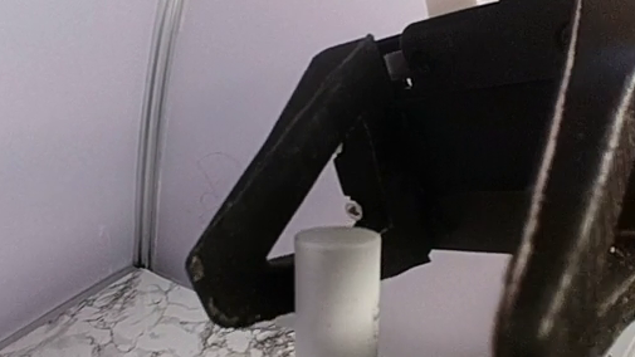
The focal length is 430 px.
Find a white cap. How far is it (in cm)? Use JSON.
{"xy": [338, 259], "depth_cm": 6.7}
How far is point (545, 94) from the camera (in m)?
0.093
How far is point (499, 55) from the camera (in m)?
0.095
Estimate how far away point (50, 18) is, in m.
0.446
